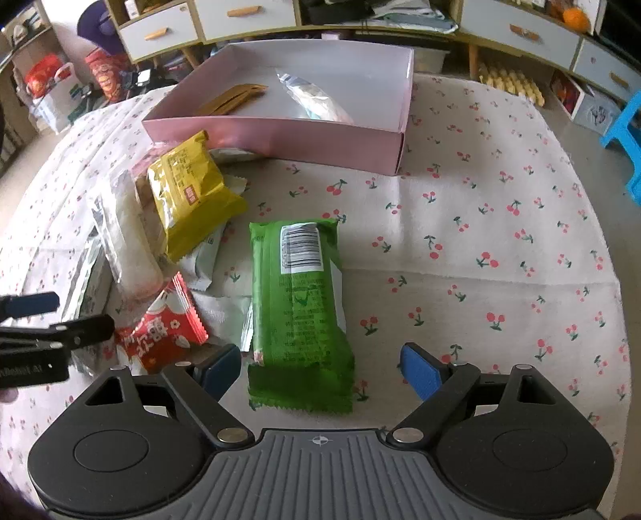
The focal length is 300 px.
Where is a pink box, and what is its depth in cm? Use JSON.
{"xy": [368, 78], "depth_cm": 30.5}
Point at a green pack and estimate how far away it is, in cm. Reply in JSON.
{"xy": [303, 369], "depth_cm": 13.2}
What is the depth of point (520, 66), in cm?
83.7
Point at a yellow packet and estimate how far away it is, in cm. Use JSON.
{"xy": [192, 197], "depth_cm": 17.9}
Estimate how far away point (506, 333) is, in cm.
16.3
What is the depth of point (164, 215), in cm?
18.4
